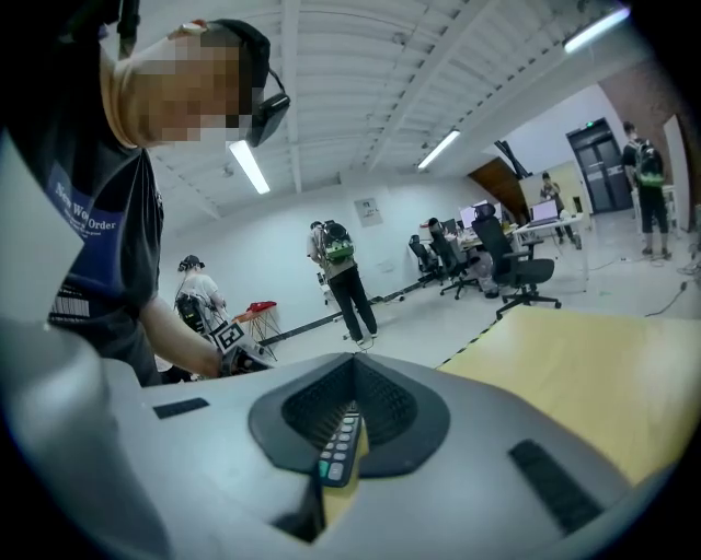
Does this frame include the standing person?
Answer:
yes
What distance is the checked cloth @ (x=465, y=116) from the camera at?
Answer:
can't see any checked cloth
